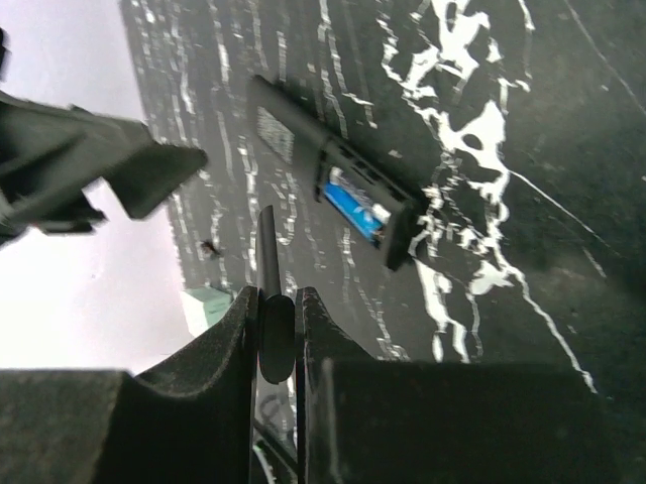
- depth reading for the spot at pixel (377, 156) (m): 0.202
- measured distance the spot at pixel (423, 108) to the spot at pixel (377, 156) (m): 0.036
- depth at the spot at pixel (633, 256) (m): 0.119
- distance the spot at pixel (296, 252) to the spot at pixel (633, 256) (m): 0.208
